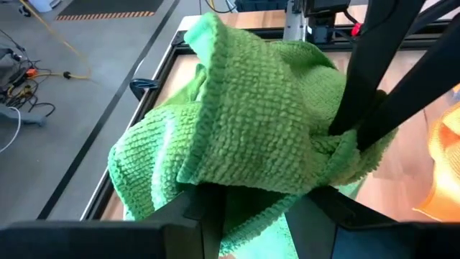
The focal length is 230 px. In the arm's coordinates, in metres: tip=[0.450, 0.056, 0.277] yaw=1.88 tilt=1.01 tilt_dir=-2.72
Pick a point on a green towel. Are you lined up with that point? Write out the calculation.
Green towel: at (266, 115)
Where the gripper would land if lowered straight down: (253, 172)
Error right in the picture ≈ 0.009 m
Error up in the picture ≈ -0.009 m (measured parallel to the ground, though from here the point appears above the landing spot)
Picture right, in the arm's axes = (cos(yaw), sin(yaw)) = (cos(1.88), sin(1.88)) = (-0.304, 0.953)
Picture up, in the arm's axes = (-sin(yaw), cos(yaw)) = (-0.953, -0.304)
Move = error right × picture right + error up × picture up = 0.009 × (-0.304, 0.953) + (-0.009) × (-0.953, -0.304) = (0.006, 0.011) m
Goal = tip + move = (0.450, 0.056) + (0.006, 0.011) = (0.456, 0.067) m
Length of the move = √(0.006² + 0.011²) = 0.013 m
Lined up (within 0.02 m)? 0.013 < 0.02, so yes
